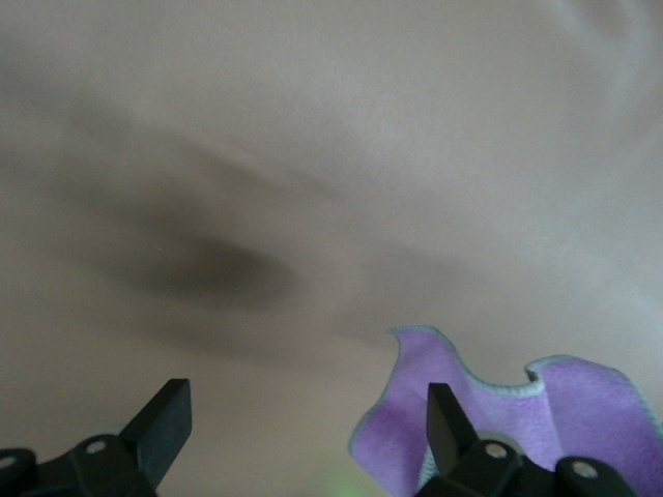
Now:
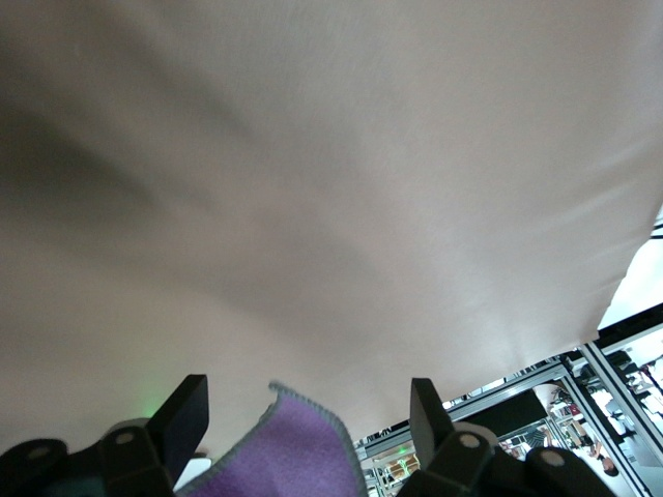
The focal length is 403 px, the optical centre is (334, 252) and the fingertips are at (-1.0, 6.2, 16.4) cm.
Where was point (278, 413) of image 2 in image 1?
[402, 352]
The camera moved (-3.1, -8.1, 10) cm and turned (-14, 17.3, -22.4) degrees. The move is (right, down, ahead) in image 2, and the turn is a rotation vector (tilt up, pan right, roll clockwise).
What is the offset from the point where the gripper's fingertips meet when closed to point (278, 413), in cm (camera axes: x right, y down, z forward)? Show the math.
Same point in image 1: (402, 352)
Lens distortion: small
Without the rotation = (402, 352) rotated by (14, -17.3, 22.4) degrees = (258, 248)
Disparity in y = 248 - 413 = -165 px
Pixels from centre = 248 - 252 = -4 px
Depth = (focal length * move down - pixels from centre * move ahead) / disparity = (403 * (-8.1) - (-4) * 10) / (-165) = (-3264.3 - (-40)) / (-165) = -3224.3 / (-165) = 19.5 cm
Right of the camera = (x - centre x) * depth / focal length = (278 - 334) * 19.5 / 403 = -2.7 cm
Down from the camera = (y - centre y) * depth / focal length = (413 - 252) * 19.5 / 403 = 7.8 cm
Offset = (right, down, depth) - fingertips = (-2.7, 7.8, 19.5) - (-1.0, 6.2, 16.4) = (-1.7, 1.6, 3.1) cm
Is that point where the fingertips would close? no
